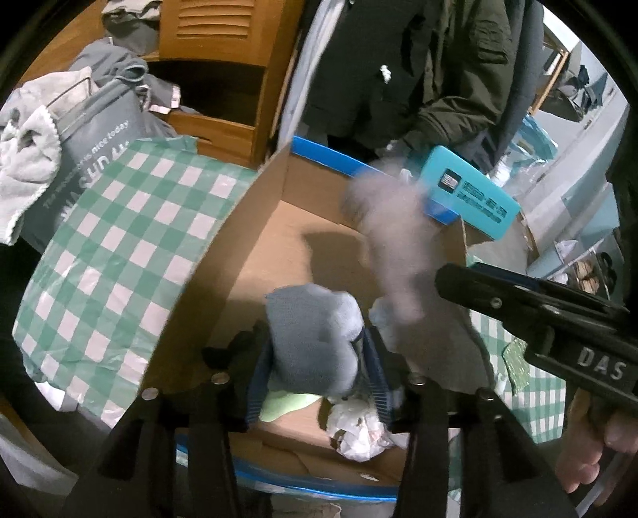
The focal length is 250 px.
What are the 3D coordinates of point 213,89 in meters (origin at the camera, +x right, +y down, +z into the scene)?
(-0.359, -0.620, 0.620)

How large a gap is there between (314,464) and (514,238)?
1.80 m

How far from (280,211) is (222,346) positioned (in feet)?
0.64

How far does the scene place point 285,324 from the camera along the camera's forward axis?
111 mm

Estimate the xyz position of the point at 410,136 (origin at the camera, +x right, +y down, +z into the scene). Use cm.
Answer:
(21.5, -30.8, 48.0)

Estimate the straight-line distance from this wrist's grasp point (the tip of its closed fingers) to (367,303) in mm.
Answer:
184

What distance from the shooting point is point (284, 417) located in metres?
0.22

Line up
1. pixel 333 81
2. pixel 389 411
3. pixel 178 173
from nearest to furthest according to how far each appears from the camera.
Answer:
pixel 389 411, pixel 178 173, pixel 333 81

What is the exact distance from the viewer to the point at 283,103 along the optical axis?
580 millimetres

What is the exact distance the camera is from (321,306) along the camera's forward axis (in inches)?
4.54

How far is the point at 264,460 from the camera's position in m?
0.14

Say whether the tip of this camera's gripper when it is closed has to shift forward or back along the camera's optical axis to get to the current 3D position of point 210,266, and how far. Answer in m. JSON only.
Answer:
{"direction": "forward", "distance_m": 0.051}

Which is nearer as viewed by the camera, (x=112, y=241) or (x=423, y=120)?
(x=112, y=241)

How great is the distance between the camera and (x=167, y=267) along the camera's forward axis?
26.5 cm

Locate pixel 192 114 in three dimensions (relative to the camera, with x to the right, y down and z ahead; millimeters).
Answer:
(-422, -521, 628)

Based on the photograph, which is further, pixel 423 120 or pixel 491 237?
pixel 491 237

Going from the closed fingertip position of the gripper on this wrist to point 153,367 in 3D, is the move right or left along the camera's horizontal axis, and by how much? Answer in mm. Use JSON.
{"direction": "left", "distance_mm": 109}

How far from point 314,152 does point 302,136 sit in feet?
1.50

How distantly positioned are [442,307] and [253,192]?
0.606 feet

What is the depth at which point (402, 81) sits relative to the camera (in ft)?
1.32

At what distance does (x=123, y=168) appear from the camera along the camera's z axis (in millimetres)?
288

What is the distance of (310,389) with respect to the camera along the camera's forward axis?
10.1 centimetres

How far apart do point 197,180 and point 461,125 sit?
53.2cm

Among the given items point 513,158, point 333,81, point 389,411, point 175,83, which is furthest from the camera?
point 175,83

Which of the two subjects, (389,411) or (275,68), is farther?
(275,68)

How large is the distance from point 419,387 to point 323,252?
0.852 ft

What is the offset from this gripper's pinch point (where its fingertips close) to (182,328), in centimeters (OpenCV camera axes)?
(-10.3, 1.1, 3.1)
